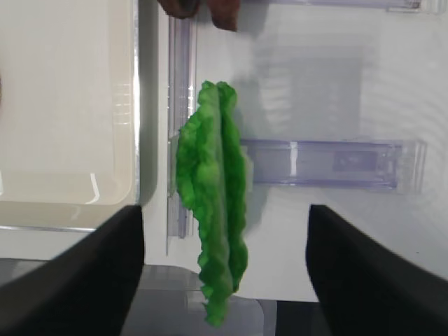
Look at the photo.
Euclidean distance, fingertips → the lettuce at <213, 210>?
0.8 centimeters
